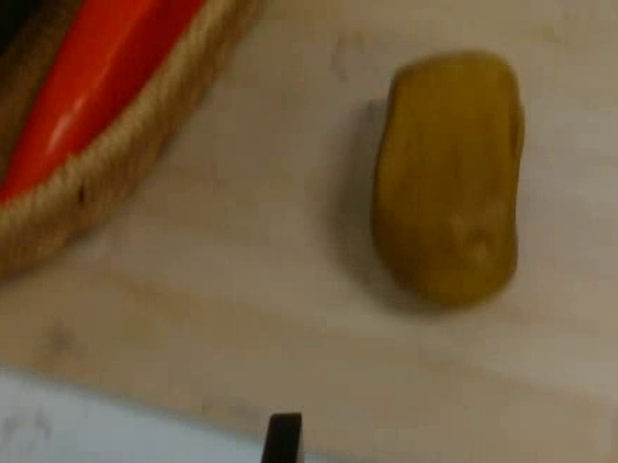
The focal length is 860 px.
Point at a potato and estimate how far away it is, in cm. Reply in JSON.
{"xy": [449, 173], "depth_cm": 28.8}
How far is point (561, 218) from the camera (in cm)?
32.7
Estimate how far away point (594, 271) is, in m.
0.320
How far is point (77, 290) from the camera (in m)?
0.311
